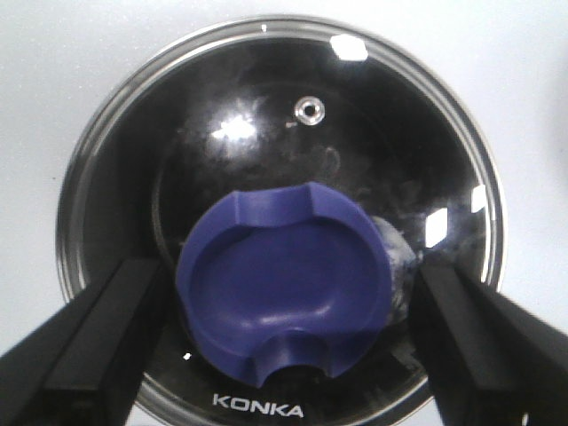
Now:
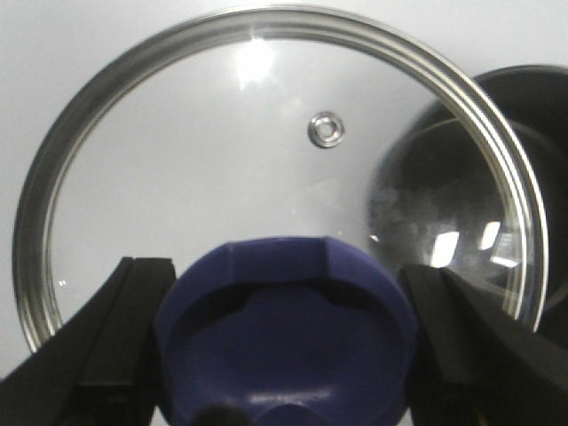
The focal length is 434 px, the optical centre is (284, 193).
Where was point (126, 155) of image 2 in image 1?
out of view
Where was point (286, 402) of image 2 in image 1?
moved
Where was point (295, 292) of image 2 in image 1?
moved
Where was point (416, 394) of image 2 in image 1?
on the gripper
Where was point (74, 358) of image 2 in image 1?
on the gripper
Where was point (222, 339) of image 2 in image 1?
moved
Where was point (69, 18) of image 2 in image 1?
out of view
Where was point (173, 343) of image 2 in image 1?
on the gripper
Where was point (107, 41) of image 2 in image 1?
out of view
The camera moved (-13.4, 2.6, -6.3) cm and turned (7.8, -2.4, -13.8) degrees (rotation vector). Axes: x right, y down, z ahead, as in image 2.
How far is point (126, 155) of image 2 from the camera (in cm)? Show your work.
Same point in image 1: out of view, so can't triangulate
Depth by eye ≈ 32.9 cm
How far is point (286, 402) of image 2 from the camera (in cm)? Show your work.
Same point in image 1: it moved, so can't triangulate
Depth by eye ≈ 8.8 cm
